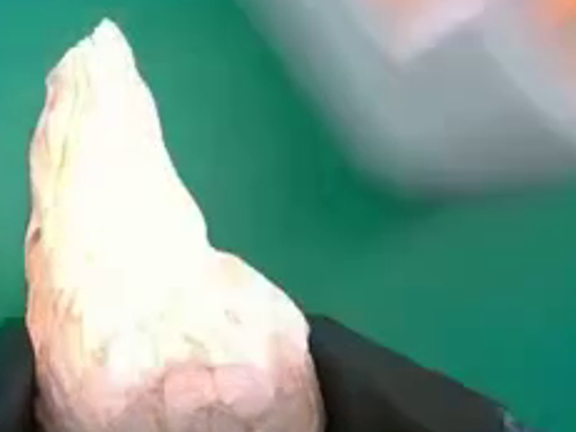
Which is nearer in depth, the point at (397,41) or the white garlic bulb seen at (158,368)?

The white garlic bulb seen at (158,368).

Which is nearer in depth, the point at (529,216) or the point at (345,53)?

The point at (345,53).

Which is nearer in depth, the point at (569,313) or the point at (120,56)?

The point at (120,56).

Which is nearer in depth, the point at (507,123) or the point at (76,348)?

The point at (76,348).

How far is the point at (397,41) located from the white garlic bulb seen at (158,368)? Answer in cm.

Around 10.3 centimeters.

